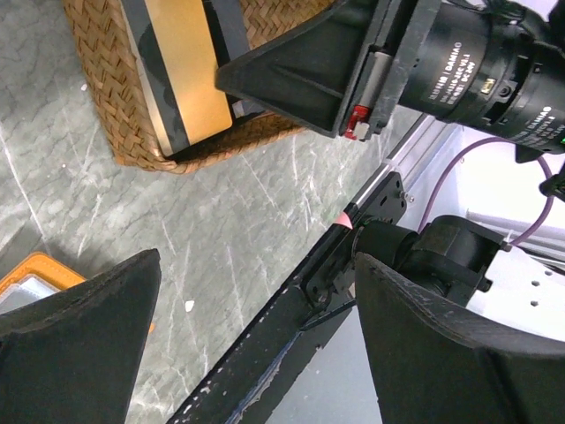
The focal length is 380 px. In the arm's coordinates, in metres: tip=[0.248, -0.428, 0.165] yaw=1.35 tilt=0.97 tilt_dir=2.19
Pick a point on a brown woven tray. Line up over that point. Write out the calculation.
Brown woven tray: at (274, 17)
Going straight down, the gripper lands at: (109, 203)
Error right in the image ≈ 0.136 m
Error up in the image ≈ 0.136 m
Image right, in the arm's axes = (cos(yaw), sin(yaw)) = (cos(1.35), sin(1.35)) = (0.219, 0.976)
Image up, in the arm's axes = (-sin(yaw), cos(yaw)) = (-0.976, 0.219)
Move = error right × image right + error up × image up = 0.136 × (0.219, 0.976) + 0.136 × (-0.976, 0.219) = (-0.103, 0.163) m
Goal = tip + move = (0.248, -0.428) + (-0.103, 0.163) = (0.145, -0.265) m
Distance to move = √((-0.103)² + 0.163²) = 0.193 m
Lined up before moving (within 0.02 m)? 0.193 ≥ 0.02, so no
